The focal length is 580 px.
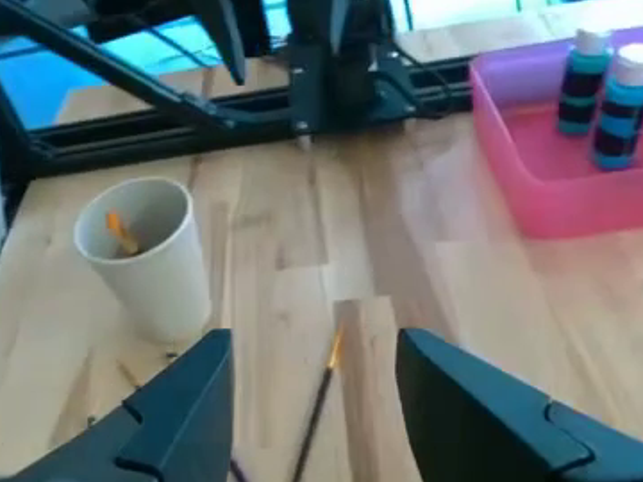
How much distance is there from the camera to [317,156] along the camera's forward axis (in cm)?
57.6

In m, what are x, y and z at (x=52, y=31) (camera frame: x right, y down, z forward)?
(-0.242, -0.189, 0.501)

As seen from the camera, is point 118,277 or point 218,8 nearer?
point 218,8

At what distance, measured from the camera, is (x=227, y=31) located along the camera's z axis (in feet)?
0.746

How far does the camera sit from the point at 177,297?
399mm

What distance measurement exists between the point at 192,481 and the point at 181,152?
563mm

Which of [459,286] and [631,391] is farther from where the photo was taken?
[459,286]

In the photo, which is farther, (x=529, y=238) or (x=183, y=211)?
(x=529, y=238)

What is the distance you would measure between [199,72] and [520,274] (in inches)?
18.48

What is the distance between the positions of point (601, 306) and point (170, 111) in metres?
0.412

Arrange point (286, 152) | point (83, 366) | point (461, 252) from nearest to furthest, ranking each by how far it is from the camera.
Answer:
point (83, 366), point (461, 252), point (286, 152)

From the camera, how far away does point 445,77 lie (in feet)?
2.023

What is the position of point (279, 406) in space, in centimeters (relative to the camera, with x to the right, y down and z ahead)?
(-2.9, 11.2, 39.1)

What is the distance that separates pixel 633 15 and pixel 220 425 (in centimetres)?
74.4

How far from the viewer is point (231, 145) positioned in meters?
0.602

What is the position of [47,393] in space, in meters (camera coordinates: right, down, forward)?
(-0.206, 0.115, 0.416)

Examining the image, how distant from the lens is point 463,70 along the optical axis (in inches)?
24.36

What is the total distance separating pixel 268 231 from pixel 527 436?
17.76 inches

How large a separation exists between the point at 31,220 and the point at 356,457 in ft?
1.324

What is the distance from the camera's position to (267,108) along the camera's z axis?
2.057 feet

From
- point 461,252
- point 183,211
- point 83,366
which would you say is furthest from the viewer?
point 461,252

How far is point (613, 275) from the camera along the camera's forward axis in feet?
1.435

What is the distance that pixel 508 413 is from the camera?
7.2cm
